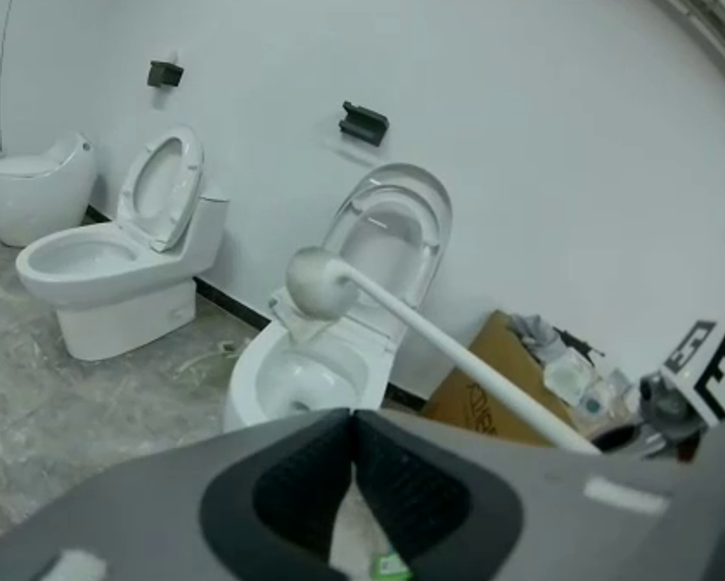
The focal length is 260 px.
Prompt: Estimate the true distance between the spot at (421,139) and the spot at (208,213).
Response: 837 millimetres.

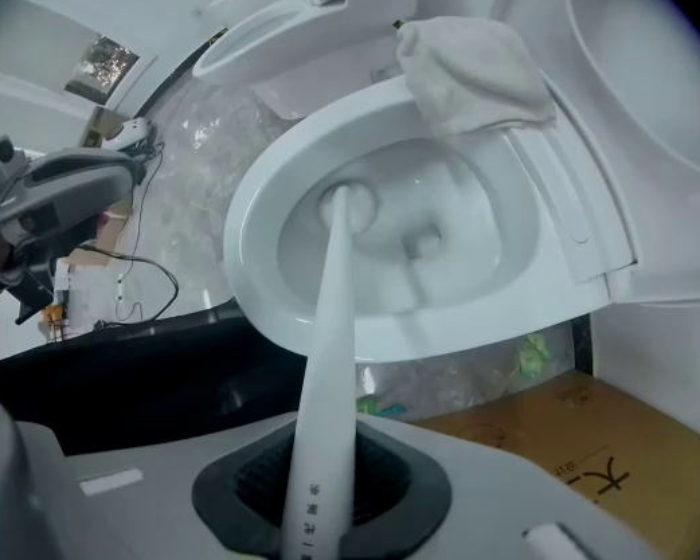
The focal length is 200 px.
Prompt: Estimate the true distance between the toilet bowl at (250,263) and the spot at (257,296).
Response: 48 millimetres.

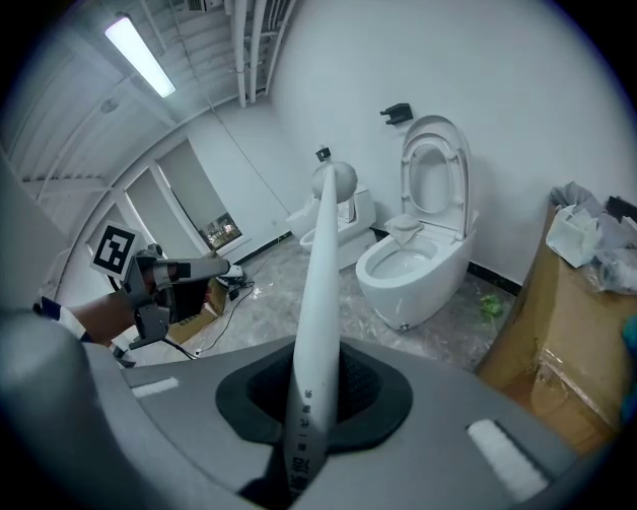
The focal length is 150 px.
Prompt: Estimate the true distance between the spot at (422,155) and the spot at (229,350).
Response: 1909 millimetres.

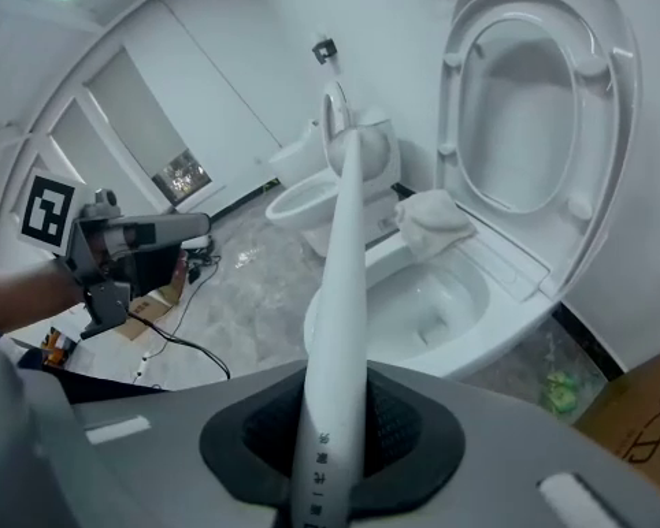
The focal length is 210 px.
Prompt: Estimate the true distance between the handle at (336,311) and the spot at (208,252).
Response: 2230 millimetres.

